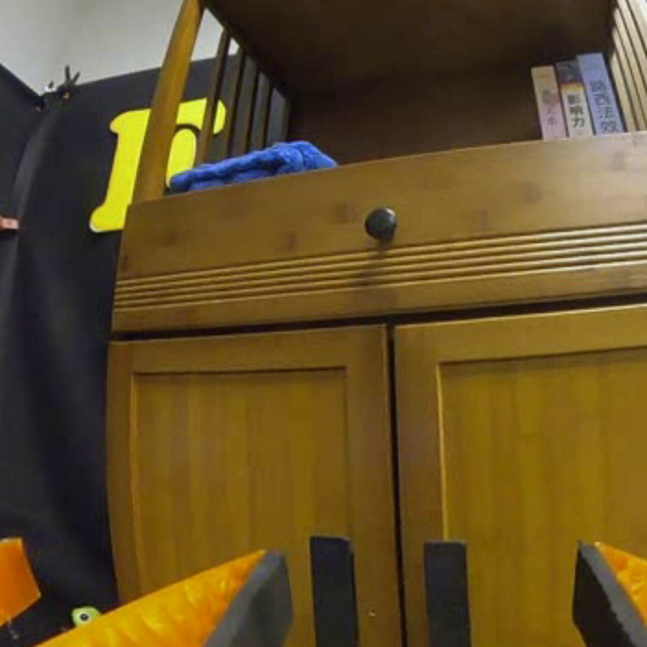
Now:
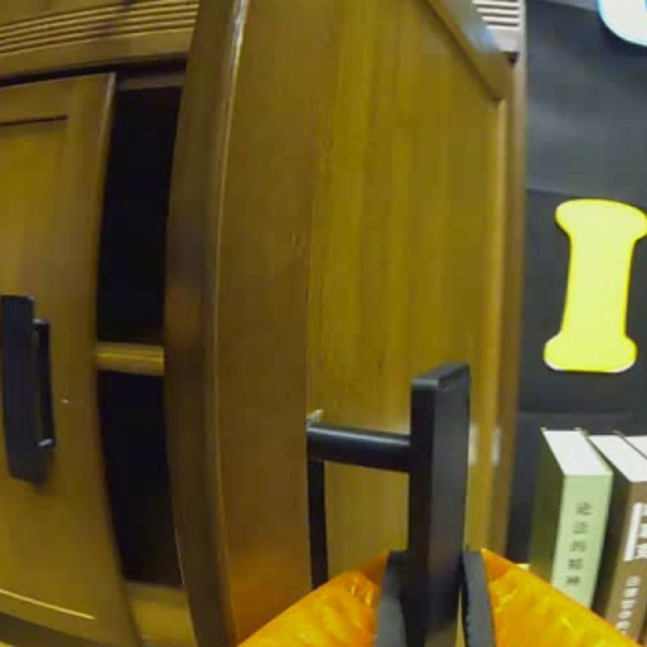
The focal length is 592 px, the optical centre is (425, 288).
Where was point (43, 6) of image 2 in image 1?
[285, 246]
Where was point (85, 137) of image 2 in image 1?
[367, 387]
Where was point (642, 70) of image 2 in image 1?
out of view
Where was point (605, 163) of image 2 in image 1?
out of view
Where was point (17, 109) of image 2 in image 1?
[286, 355]
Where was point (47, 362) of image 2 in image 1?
[352, 586]
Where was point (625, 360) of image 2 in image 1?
out of view
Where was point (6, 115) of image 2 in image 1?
[274, 360]
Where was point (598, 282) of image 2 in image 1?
out of view
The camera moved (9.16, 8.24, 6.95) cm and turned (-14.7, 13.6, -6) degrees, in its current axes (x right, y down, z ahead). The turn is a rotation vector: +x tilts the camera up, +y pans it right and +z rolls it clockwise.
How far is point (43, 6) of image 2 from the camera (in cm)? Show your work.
In image 1: (285, 246)
Lens distortion: too large to triangulate
Depth by eye ≈ 35.6 cm
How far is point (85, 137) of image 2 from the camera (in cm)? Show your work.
In image 1: (367, 387)
Lens distortion: too large to triangulate
Depth by eye ≈ 35.7 cm
